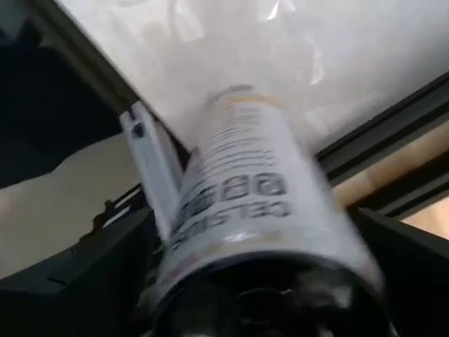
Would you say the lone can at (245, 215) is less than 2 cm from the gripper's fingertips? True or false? False.
